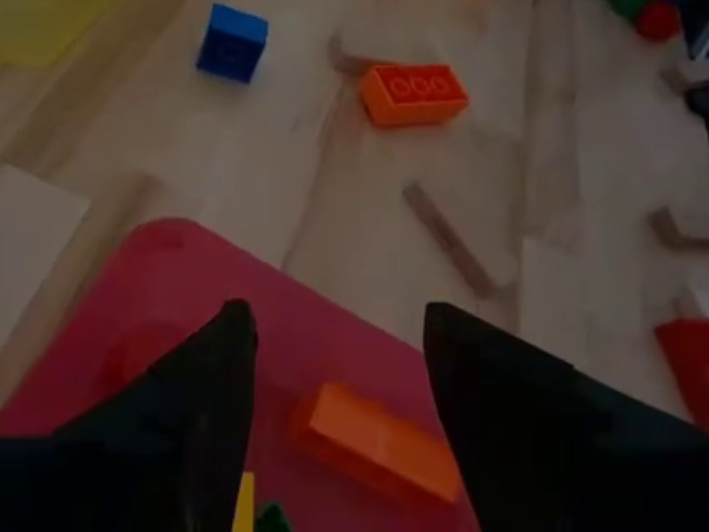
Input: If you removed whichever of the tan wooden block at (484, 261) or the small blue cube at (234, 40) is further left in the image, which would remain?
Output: The tan wooden block.
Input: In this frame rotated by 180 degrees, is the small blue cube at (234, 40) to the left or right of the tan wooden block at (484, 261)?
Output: Right.
